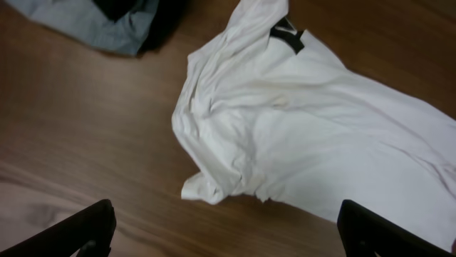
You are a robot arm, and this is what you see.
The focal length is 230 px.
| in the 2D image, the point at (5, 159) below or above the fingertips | above |
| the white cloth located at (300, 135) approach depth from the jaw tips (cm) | 32 |
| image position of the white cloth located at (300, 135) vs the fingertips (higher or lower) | higher |
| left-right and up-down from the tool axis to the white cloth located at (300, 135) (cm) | right: 14, then down: 13 |
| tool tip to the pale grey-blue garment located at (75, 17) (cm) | 40 |
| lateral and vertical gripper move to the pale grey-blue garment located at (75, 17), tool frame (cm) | left: 23, then up: 7 |
